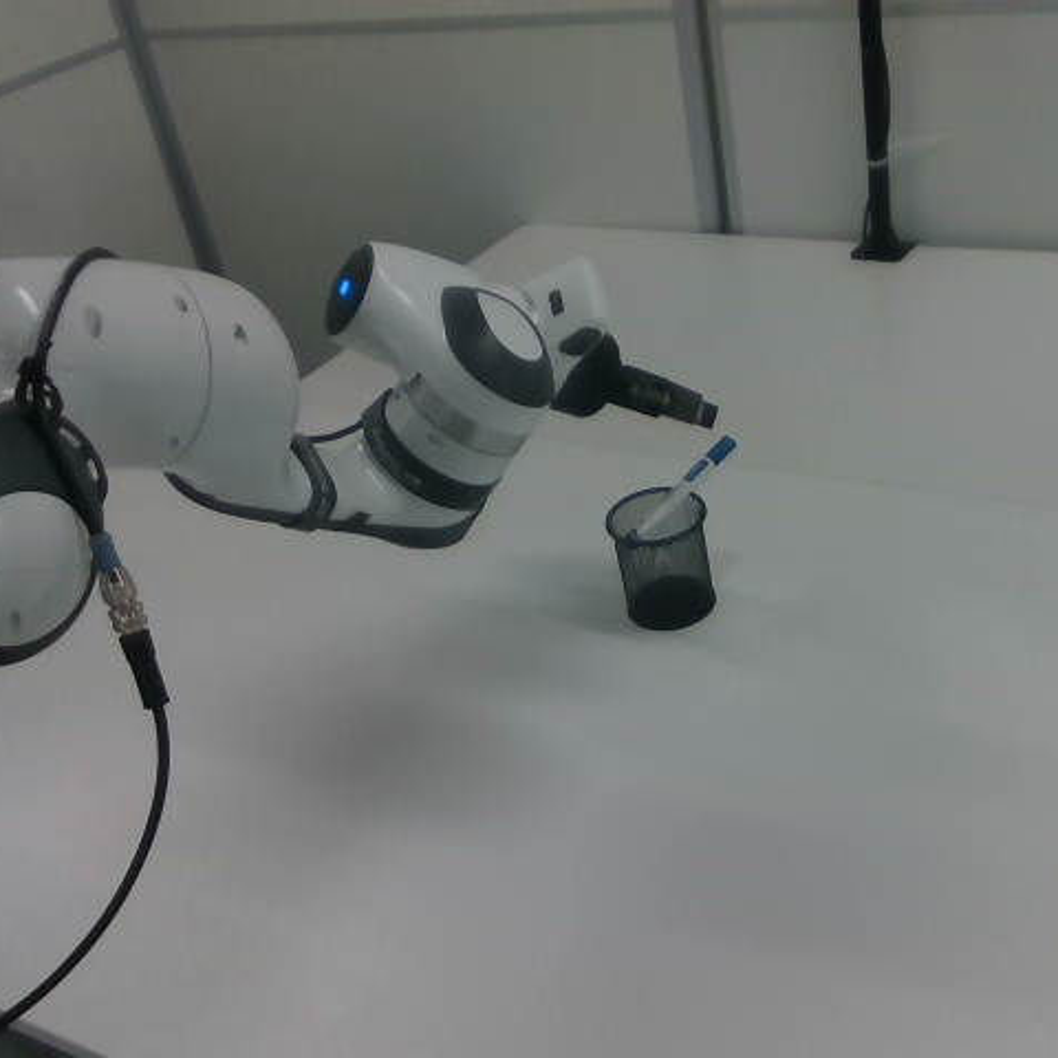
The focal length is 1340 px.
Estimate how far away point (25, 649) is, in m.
0.585
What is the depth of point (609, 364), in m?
1.062
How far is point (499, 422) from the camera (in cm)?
90.0
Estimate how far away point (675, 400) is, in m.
1.080
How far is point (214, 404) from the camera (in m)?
0.694
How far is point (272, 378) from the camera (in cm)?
72.2
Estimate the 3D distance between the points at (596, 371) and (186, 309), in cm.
41.2
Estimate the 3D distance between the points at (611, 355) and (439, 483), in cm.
21.2
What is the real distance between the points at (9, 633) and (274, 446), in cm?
21.5
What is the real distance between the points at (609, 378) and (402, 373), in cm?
20.4
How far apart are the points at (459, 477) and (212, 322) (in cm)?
25.4
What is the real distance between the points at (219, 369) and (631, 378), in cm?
43.5
